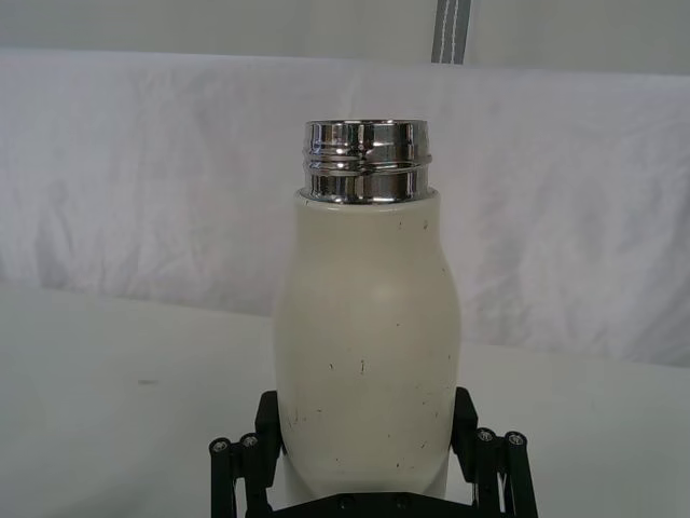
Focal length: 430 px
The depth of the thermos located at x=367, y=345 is 12.1 cm.
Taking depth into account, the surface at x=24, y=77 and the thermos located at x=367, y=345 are 67.6 cm apart.
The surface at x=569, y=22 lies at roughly 63.9 cm from the camera.
